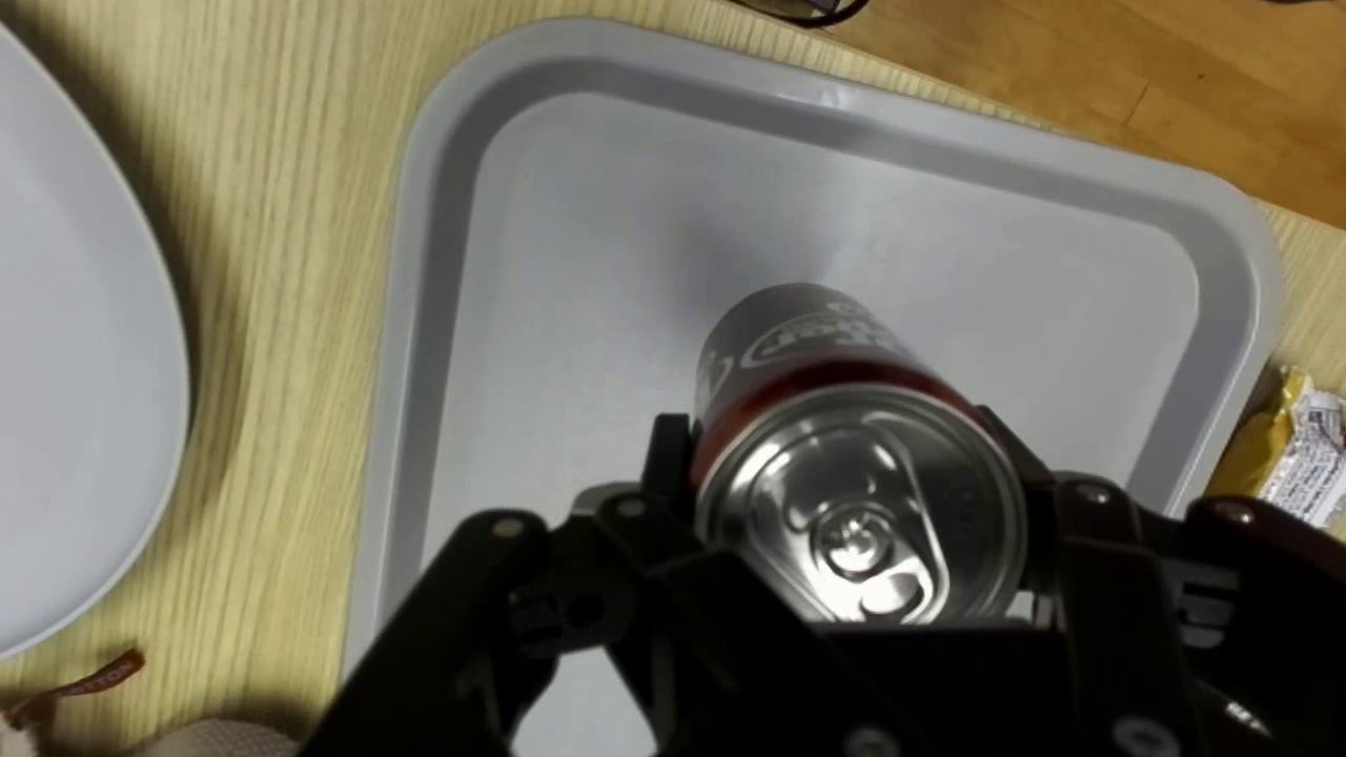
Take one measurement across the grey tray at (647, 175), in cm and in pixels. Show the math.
True size: about 28.9 cm
Opposite edges: (382, 355), (1243, 196)
Size in pixels = sqrt((1243 - 382)^2 + (355 - 196)^2) = 876 px
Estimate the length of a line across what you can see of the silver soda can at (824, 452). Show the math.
True size: about 5.4 cm
Opposite edges: (695, 449), (1007, 457)
Size in pixels = sqrt((1007 - 695)^2 + (457 - 449)^2) = 312 px
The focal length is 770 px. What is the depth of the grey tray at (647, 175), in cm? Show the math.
Distance from the camera = focal length * true size / size in pixels = 770 * 28.9 / 876 = 25.4 cm
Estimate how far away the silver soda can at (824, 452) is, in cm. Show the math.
Distance from the camera = focal length * true size / size in pixels = 770 * 5.4 / 312 = 13.3 cm
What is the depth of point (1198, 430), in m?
0.29
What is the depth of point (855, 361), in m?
0.14
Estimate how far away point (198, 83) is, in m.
0.23
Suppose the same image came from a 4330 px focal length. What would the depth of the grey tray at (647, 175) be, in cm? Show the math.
Distance from the camera = focal length * true size / size in pixels = 4330 * 28.9 / 876 = 142.9 cm
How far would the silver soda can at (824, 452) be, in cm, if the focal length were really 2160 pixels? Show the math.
Distance from the camera = focal length * true size / size in pixels = 2160 * 5.4 / 312 = 37.4 cm
